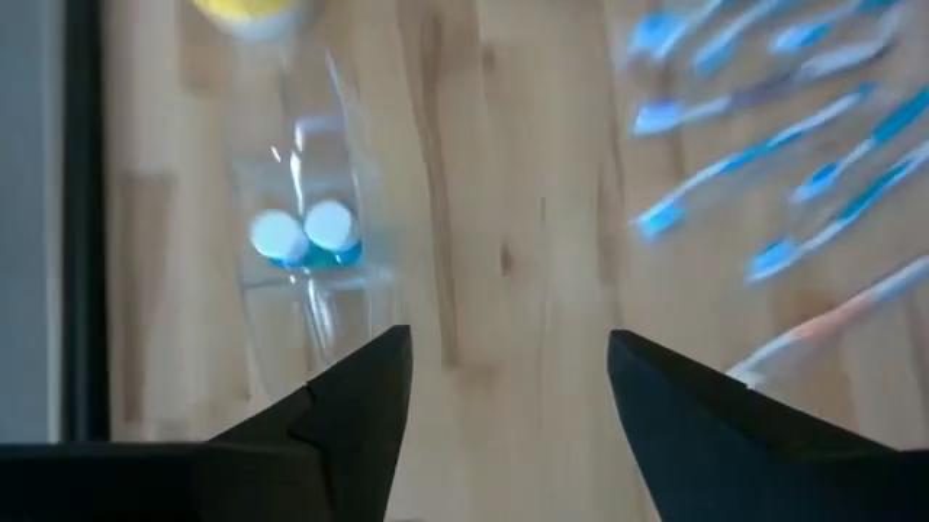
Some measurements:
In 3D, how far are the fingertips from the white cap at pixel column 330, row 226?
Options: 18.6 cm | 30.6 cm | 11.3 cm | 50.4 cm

18.6 cm

